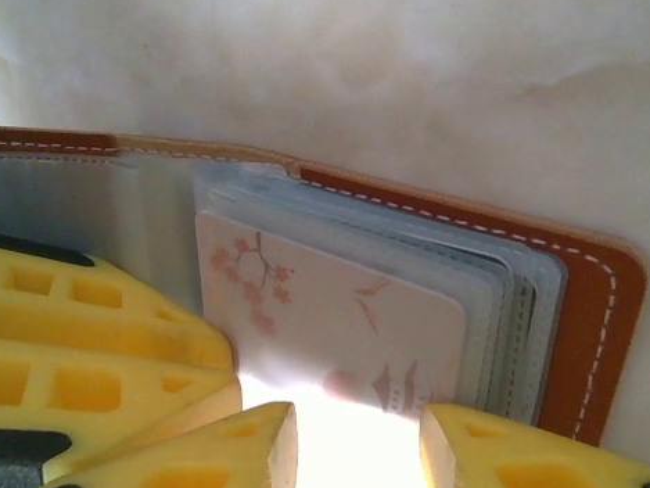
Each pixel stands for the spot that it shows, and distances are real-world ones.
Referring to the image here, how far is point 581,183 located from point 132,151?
3.44 inches

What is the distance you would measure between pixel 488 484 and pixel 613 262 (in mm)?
34

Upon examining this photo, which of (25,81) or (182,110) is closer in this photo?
(182,110)

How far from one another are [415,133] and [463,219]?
1.5cm

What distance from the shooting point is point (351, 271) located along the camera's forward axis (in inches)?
3.47

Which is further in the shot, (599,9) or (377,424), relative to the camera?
(377,424)

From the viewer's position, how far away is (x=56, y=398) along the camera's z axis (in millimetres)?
83

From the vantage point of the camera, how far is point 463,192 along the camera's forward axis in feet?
0.275

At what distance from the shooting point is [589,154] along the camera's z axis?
70mm

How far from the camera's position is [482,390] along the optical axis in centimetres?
8.4

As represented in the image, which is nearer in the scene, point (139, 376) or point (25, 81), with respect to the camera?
point (139, 376)

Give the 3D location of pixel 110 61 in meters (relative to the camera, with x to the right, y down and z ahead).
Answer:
(-0.047, -0.040, 0.121)

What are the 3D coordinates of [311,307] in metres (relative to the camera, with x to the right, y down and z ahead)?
(-0.002, 0.011, 0.096)

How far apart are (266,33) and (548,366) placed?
0.072 metres

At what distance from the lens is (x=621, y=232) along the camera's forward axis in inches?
2.84

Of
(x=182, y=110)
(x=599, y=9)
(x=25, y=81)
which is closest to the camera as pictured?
(x=599, y=9)

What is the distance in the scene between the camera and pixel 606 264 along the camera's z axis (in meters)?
0.074

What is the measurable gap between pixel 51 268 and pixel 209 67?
0.051 metres

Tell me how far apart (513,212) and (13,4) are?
12.8cm

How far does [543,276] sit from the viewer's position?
7.7 centimetres

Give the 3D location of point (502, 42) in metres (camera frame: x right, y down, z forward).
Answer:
(0.024, -0.027, 0.071)

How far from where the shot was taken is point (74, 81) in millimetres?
131

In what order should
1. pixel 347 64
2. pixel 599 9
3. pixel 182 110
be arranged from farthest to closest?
pixel 182 110 → pixel 347 64 → pixel 599 9
